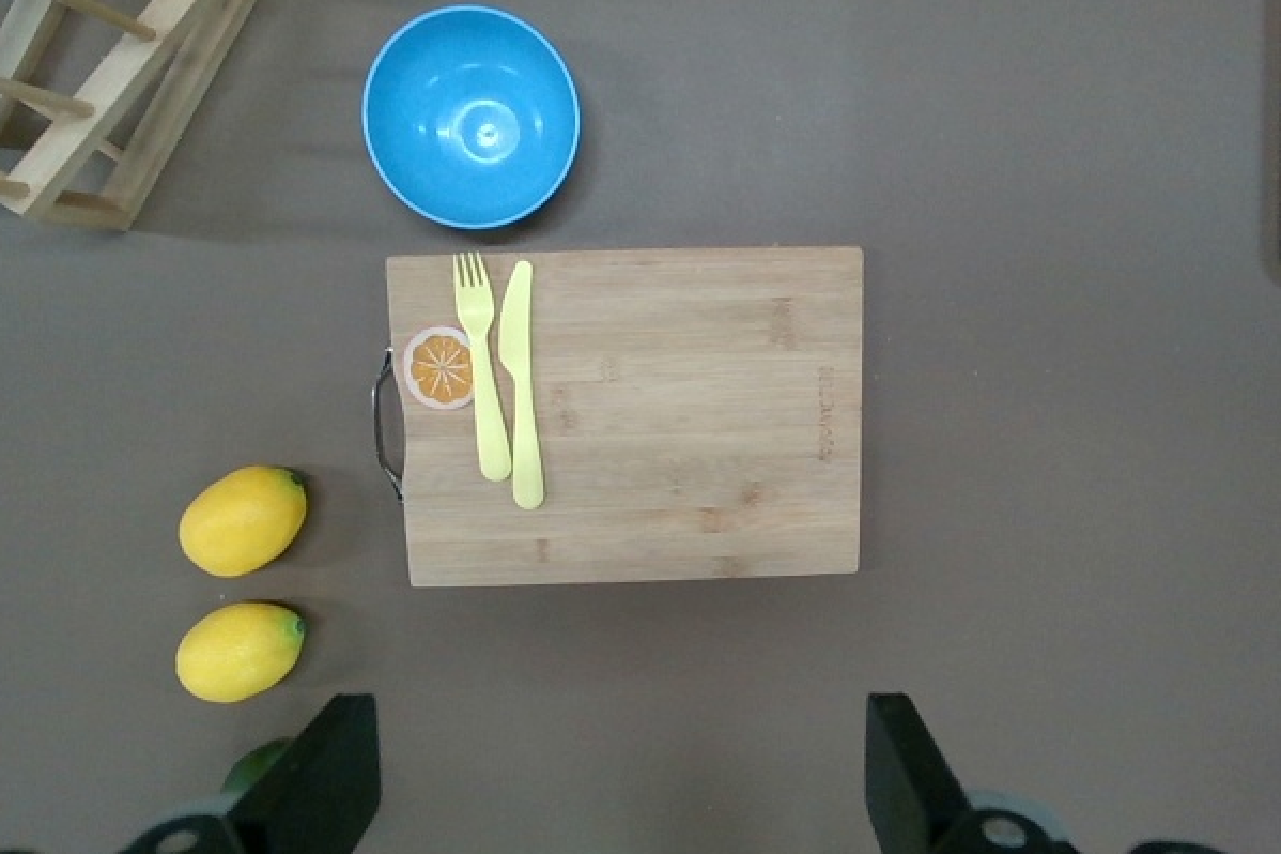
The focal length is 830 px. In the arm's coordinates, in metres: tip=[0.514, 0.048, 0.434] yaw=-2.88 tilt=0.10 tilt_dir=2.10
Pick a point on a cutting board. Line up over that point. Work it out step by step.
Cutting board: at (629, 414)
Where the gripper would land: (645, 377)
Gap right in the image ≈ -0.012 m
Gap up in the image ≈ -0.026 m
Image right, in the arm's axes = (cos(yaw), sin(yaw)) = (cos(-2.88), sin(-2.88)) = (-0.966, -0.259)
Image up, in the arm's axes = (-sin(yaw), cos(yaw)) = (0.259, -0.966)
Move = gap right * image right + gap up * image up = -0.012 * (-0.966, -0.259) + (-0.026) * (0.259, -0.966) = (0.005, 0.028) m
Goal = tip + move = (0.514, 0.048) + (0.005, 0.028) = (0.519, 0.076) m
Length of the move = sqrt(0.005^2 + 0.028^2) = 0.028 m
Lined up to begin with (within 0.02 m)? 0.028 >= 0.02, so no
